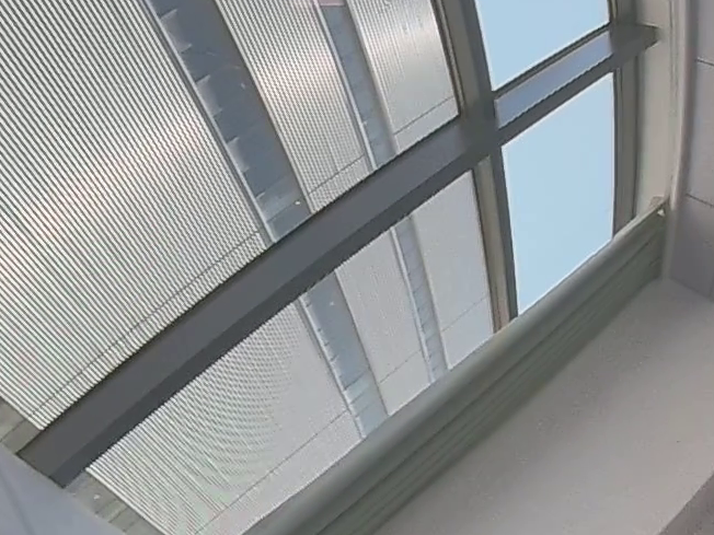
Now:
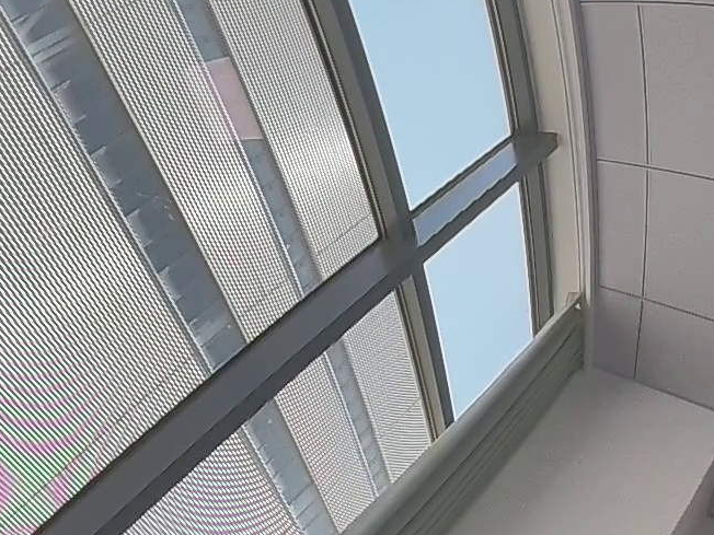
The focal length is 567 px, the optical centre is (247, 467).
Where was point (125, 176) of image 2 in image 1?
[195, 40]
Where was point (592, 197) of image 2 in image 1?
[687, 100]
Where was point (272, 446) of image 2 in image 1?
[329, 322]
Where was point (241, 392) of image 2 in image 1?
[301, 264]
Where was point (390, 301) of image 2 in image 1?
[464, 182]
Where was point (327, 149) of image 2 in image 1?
[410, 21]
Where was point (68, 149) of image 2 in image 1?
[135, 4]
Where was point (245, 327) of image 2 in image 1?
[312, 200]
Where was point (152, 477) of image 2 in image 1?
[207, 341]
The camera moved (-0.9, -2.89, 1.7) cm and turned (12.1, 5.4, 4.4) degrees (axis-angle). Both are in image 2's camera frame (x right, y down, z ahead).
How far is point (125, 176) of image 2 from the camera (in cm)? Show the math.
Match in image 1: (195, 40)
Lens distortion: too large to triangulate
Depth by eye ≈ 117.5 cm
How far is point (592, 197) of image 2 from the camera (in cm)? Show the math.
Match in image 1: (687, 100)
Lens distortion: too large to triangulate
Depth by eye ≈ 192.9 cm
